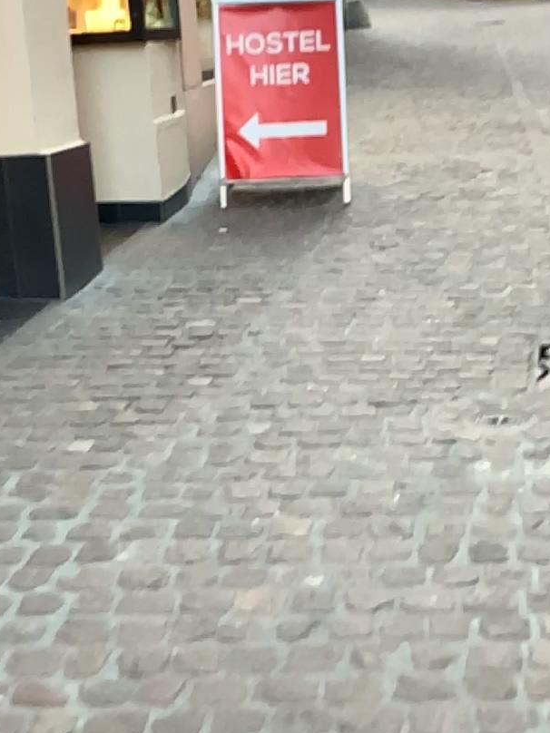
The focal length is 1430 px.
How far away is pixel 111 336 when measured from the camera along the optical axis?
467cm

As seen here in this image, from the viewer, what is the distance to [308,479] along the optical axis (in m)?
3.40

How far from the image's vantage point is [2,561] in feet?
9.99

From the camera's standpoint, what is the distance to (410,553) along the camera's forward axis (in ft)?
9.72

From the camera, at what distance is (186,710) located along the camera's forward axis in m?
2.42

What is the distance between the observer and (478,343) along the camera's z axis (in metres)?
4.40

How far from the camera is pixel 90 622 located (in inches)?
108

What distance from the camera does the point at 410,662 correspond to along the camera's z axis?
2528mm
